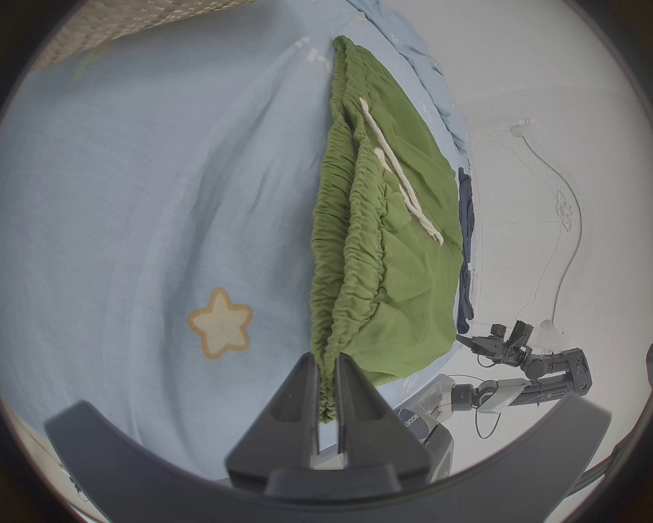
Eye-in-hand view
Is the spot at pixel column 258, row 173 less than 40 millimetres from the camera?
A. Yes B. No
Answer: B.
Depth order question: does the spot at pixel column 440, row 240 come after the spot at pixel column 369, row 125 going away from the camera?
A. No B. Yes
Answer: B.
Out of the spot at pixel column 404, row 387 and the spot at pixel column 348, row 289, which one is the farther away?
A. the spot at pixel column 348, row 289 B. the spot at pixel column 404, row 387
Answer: B.
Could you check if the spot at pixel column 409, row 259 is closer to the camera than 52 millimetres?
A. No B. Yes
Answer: A.
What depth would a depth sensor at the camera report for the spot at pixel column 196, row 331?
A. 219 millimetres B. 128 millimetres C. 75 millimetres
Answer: C.
